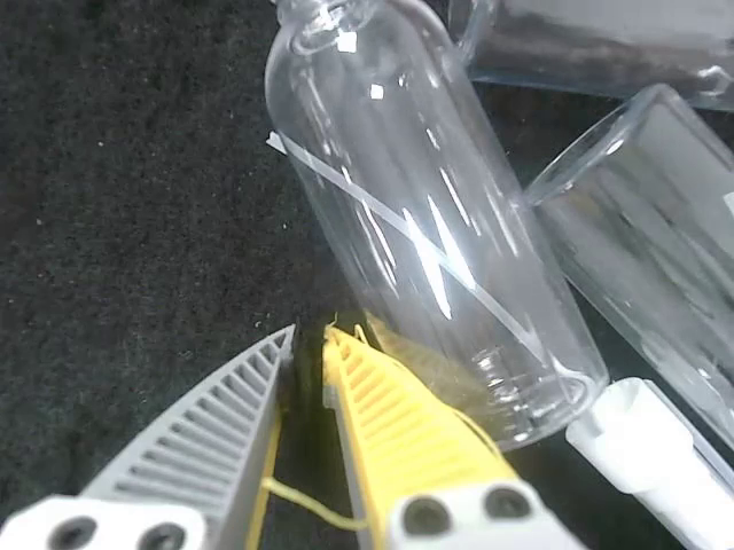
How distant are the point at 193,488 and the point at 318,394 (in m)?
0.052

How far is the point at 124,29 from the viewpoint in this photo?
140 mm

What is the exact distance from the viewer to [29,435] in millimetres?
130

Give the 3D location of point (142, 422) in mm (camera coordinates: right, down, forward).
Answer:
(-54, 39, 132)

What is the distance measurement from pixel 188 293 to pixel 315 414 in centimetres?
4.5

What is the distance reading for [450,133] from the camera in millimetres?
108

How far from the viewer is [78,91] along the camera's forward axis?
13.8 centimetres

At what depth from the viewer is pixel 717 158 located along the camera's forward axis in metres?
0.107

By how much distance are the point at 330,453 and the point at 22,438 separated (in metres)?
0.077

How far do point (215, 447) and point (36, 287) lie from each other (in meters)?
0.076

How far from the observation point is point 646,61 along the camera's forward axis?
0.392 ft

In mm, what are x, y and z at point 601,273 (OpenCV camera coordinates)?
(56, 1, 119)

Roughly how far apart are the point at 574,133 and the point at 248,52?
3.58 inches

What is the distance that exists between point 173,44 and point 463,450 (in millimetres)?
124

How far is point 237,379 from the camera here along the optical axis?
107 mm

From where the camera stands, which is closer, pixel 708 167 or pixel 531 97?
pixel 708 167

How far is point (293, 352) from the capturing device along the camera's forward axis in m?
0.120

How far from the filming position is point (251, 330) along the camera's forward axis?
13.6 centimetres

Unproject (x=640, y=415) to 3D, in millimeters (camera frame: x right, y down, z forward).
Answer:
(64, 33, 118)
